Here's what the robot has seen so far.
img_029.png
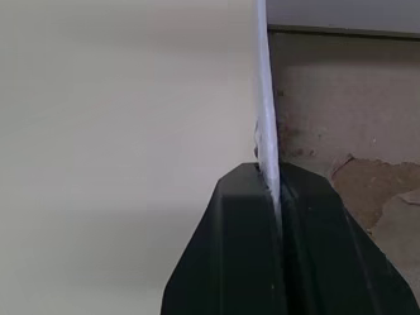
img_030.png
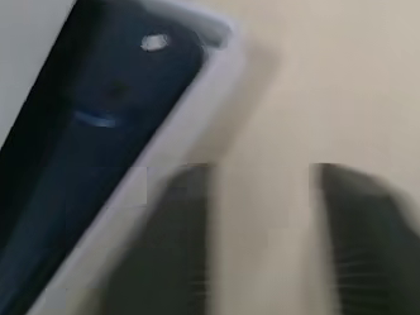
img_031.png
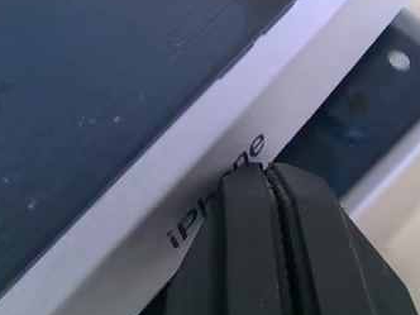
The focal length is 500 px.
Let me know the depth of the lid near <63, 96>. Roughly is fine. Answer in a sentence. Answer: Measured from the camera, the lid near <63, 96> is 10 cm away.
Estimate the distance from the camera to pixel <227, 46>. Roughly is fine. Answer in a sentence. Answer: The estimated depth of pixel <227, 46> from the camera is 10 cm.
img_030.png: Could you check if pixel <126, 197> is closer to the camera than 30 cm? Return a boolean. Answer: True
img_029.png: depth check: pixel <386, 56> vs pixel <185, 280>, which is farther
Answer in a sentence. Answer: Between pixel <386, 56> and pixel <185, 280>, the object deeper in the scene is pixel <386, 56>.
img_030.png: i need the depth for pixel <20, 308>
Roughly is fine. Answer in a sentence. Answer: Seen from the camera, pixel <20, 308> lies at a depth of 11 cm.
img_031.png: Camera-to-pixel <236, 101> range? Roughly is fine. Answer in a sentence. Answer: Looking through the camera, pixel <236, 101> is about 9 cm away.
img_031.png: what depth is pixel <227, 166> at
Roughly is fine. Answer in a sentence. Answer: Pixel <227, 166> has a depth from the camera of 9 cm.
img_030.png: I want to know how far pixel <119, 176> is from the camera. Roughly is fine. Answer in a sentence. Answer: In camera coordinates, pixel <119, 176> has a depth of 12 cm.
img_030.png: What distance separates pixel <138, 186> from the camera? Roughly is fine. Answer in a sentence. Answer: The camera sees pixel <138, 186> at a depth of 13 cm.
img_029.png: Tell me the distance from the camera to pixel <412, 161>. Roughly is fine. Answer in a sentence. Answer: The depth at pixel <412, 161> is 11 cm.
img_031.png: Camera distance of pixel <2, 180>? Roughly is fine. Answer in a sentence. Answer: The depth of pixel <2, 180> is 9 cm.
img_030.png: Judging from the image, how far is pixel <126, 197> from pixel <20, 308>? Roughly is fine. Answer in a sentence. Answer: distance from pixel <126, 197> to pixel <20, 308> is roughly 3 cm
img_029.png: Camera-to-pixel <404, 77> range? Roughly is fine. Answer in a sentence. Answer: The camera sees pixel <404, 77> at a depth of 12 cm.
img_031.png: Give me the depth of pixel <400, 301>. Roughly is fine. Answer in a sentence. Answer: The distance between the lens and pixel <400, 301> is 6 cm.
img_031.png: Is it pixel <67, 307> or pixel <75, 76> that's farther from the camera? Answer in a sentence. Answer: For pixel <67, 307> versus pixel <75, 76>, the deeper object is pixel <75, 76>.
